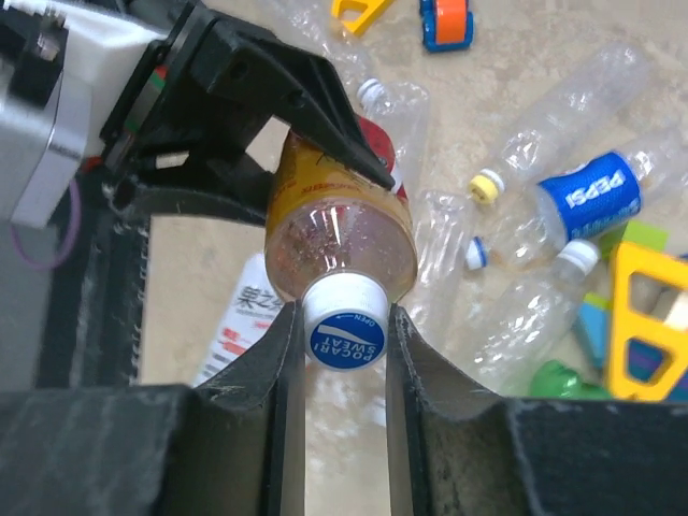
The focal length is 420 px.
If you spun the picture half a turn, which of the green bottle located at column 555, row 381 or the white cap located at column 345, row 303 would sit lower in the frame? -> The white cap
If your eyes travel up the frame, which of the white cap located at column 345, row 303 or the green bottle located at column 555, row 381 is the final one they meet? -> The white cap
Which of the green bottle located at column 555, row 381 or the white cap located at column 345, row 303 could be slid left, as the camera sees it, without getting any closer to the other? -> The white cap
Which direction word would mislead someone about where the white cap located at column 345, row 303 is relative to the green bottle located at column 555, row 381, right or left? -> Right
